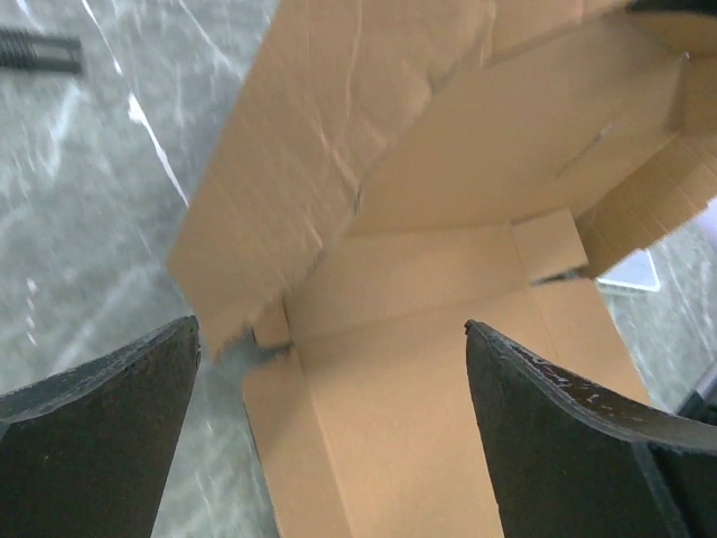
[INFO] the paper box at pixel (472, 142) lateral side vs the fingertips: right
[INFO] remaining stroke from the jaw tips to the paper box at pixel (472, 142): 17.2 centimetres
